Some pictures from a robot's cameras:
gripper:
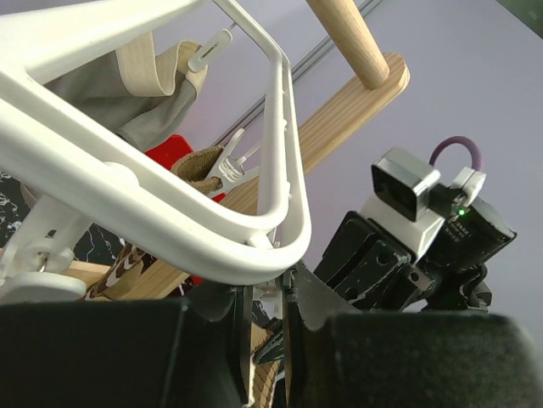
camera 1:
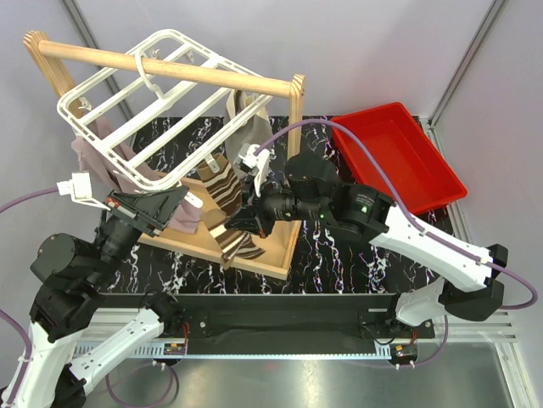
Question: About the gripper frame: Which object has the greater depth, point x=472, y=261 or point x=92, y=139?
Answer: My answer is point x=472, y=261.

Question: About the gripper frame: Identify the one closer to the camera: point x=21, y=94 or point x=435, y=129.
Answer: Looks like point x=21, y=94.

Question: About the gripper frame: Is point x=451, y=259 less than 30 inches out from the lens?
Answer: Yes.

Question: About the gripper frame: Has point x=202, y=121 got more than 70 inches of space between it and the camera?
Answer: No.

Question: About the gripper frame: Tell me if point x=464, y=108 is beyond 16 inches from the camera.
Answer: Yes.

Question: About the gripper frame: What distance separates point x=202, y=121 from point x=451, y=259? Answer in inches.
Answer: Estimated: 35.9 inches.

